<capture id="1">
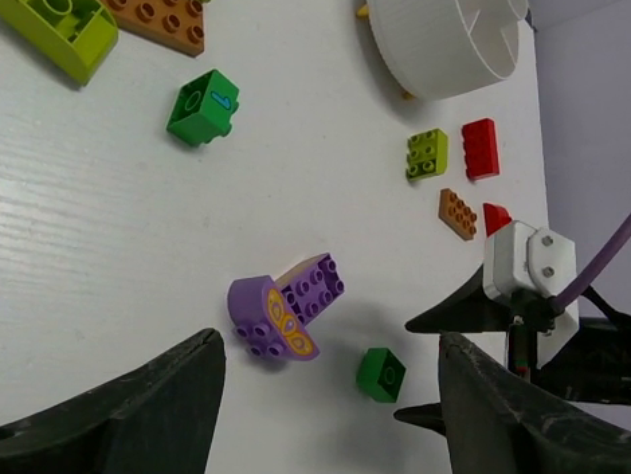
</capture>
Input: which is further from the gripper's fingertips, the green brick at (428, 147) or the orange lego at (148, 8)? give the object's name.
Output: the green brick
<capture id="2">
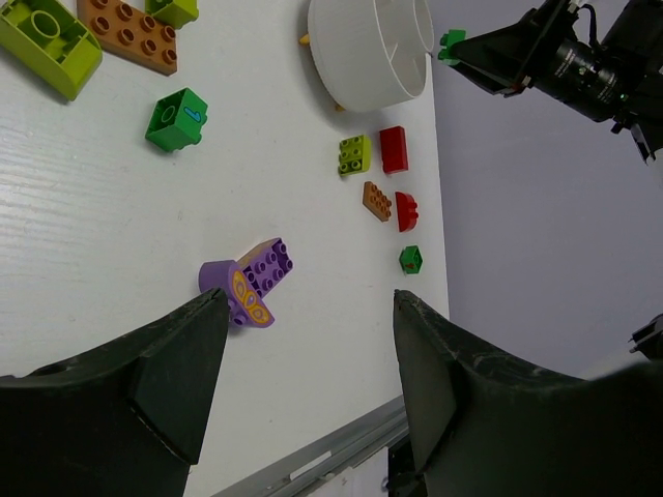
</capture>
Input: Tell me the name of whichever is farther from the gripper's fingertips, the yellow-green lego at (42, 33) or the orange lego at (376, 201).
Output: the orange lego
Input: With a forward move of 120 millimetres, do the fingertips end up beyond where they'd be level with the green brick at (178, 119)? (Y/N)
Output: N
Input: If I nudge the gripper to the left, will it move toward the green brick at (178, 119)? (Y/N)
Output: Y
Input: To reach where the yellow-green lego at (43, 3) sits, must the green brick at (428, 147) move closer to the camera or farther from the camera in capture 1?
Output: closer
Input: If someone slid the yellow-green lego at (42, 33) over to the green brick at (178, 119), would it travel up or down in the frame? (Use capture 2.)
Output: down
